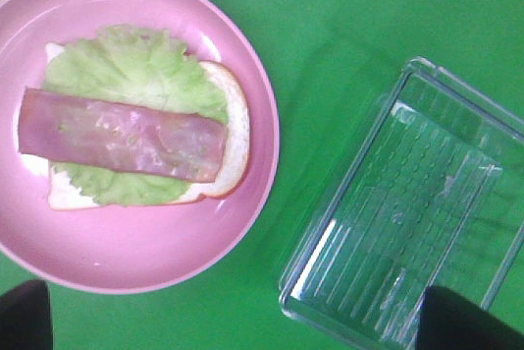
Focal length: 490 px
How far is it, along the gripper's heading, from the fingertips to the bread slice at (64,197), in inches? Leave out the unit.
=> 7.5
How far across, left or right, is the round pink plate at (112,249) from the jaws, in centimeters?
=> left: 8.2
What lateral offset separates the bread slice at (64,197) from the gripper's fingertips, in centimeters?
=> left: 10.7
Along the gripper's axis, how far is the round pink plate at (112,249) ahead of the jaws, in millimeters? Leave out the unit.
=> 198
